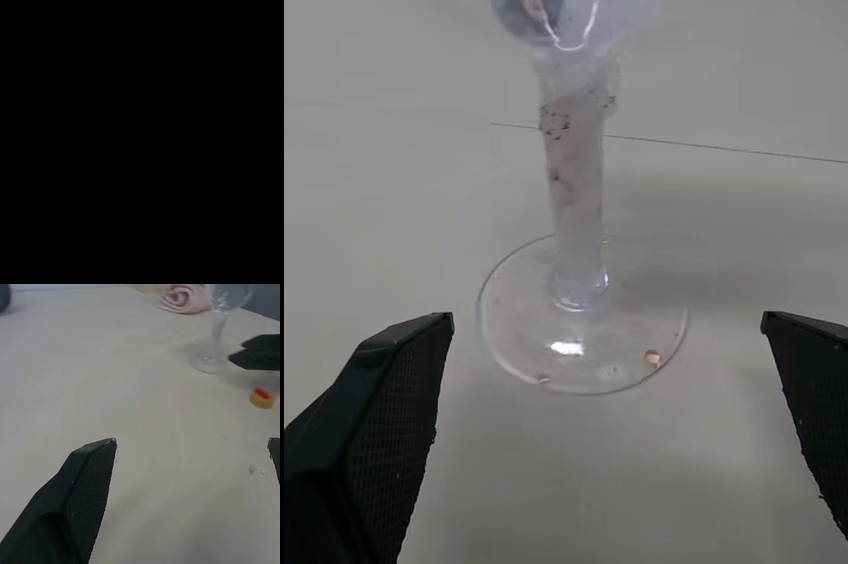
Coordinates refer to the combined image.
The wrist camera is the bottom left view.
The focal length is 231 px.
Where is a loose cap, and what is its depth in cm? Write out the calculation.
Location: (261, 397)
Edges: (251, 393), (272, 404)
Size in the image = √((272 − 251)² + (404 − 393)²) = 24 px
Physical size ≈ 3.1 cm
Depth = focal length × physical size ÷ size in the image = 231 × 3.1 ÷ 24 = 29.8 cm
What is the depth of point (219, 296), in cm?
30.9
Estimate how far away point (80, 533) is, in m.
0.065
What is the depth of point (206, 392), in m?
0.316
